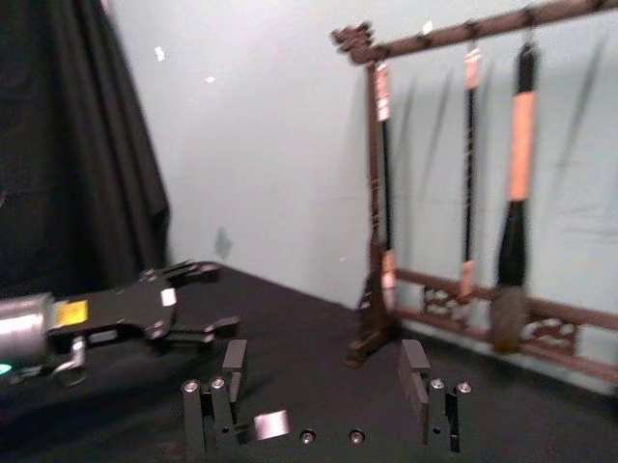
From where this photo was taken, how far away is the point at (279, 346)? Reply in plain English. 19.3 in.
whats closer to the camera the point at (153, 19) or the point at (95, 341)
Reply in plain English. the point at (95, 341)
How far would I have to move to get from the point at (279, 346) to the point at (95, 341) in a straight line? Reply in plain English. The distance is about 9.2 in.
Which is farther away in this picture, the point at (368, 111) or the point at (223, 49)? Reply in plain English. The point at (223, 49) is the more distant one.
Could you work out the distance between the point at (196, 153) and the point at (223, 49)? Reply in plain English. Roughly 9.1 in in a straight line.
